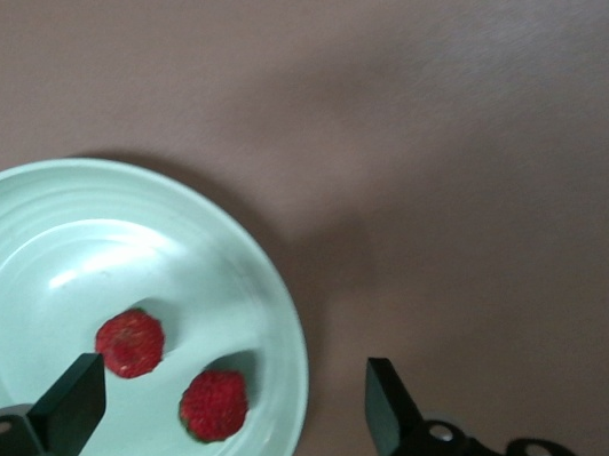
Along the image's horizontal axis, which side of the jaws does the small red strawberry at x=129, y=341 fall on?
left
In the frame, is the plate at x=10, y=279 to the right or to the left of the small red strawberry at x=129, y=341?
left
